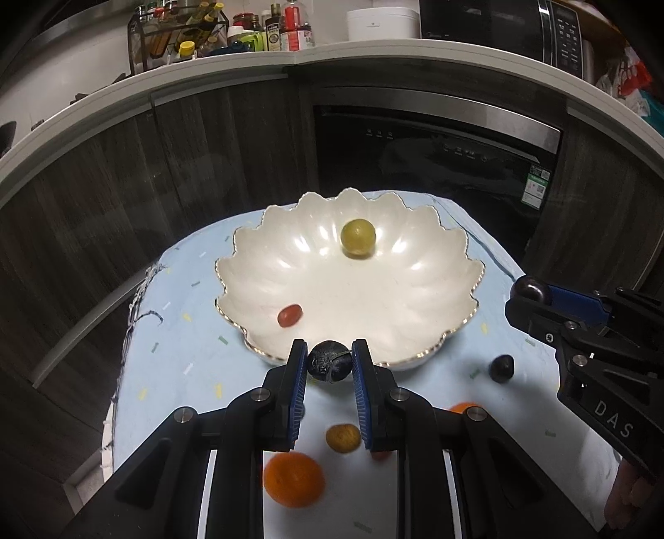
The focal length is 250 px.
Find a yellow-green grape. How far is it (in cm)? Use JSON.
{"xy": [358, 232], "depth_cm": 32.0}
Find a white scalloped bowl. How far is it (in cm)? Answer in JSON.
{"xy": [404, 298], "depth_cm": 28.7}
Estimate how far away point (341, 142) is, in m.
0.59
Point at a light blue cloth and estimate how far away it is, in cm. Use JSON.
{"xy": [192, 358], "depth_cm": 24.8}
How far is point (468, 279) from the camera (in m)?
0.23
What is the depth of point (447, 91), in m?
0.34
